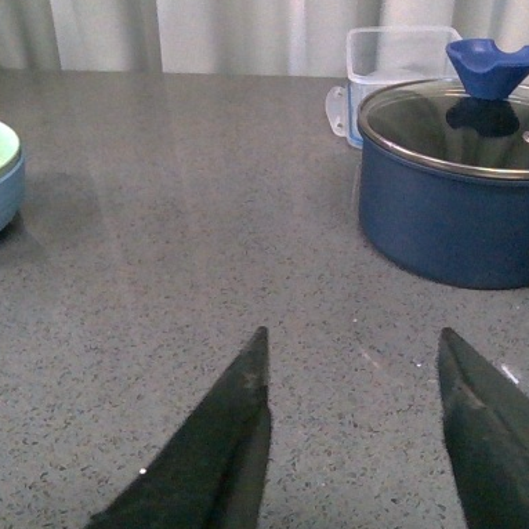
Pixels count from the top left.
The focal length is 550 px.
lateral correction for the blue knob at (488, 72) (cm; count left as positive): -11.0
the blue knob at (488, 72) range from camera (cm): 34.1
